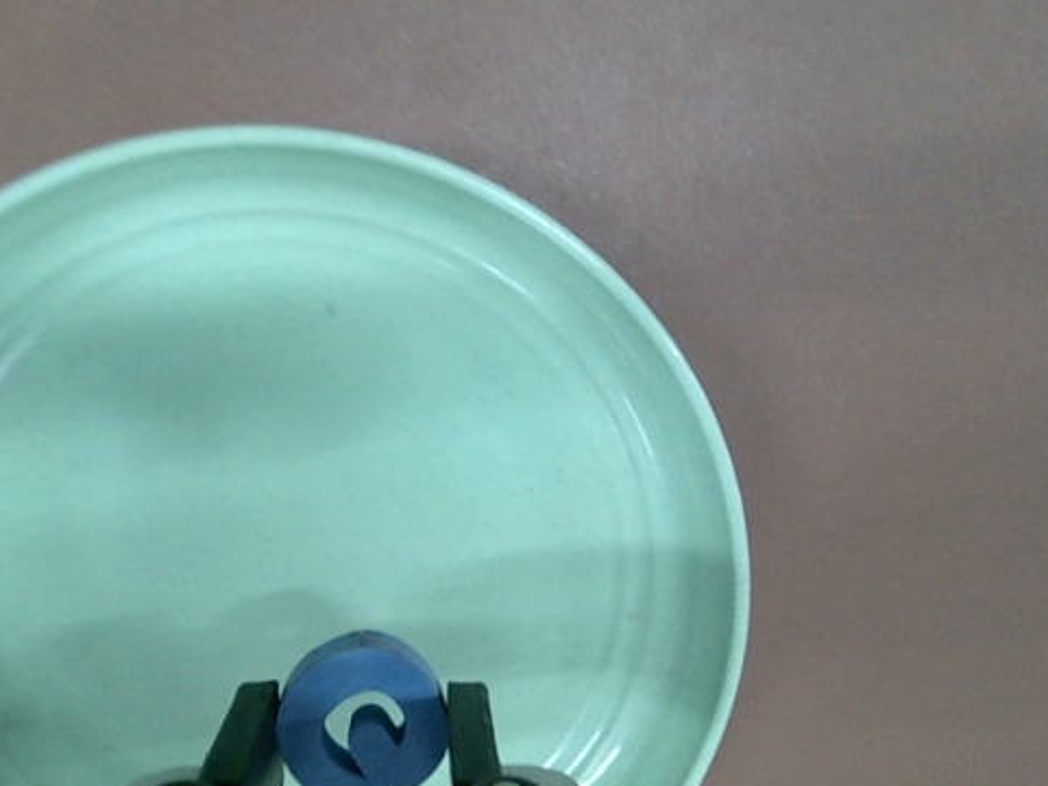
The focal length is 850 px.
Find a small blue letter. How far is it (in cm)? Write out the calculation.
Position in the image: (362, 741)
Endpoints: (284, 753), (438, 688)
Size in pixels = √((438 − 284)² + (753 − 688)²) = 167 px
Actual size ≈ 3.1 cm
Distance from the camera = focal length × actual size / size in pixels = 850 × 3.1 / 167 = 15.8 cm
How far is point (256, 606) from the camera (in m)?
0.19
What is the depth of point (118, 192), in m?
0.16
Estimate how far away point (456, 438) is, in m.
0.19
